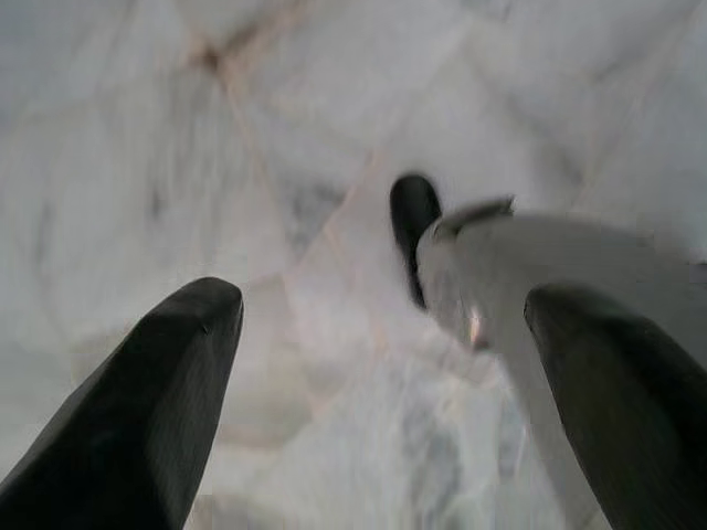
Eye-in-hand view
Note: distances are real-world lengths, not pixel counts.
The distance from point x=62, y=321 to point x=200, y=375 is 27.5 in.
Looking through the camera, point x=578, y=424 is about 3.1 in away.
Between point x=307, y=287 and point x=200, y=375, the object deeper in the scene is point x=307, y=287.
Along the camera's viewing axis, point x=611, y=96 is 24.1 in out.
From the lens, point x=381, y=360 is about 25.7 in away.
The 3D distance between point x=611, y=96 and point x=381, y=360 comes to 19.2 in.
The range from the camera to point x=62, y=321 is 25.2 in.
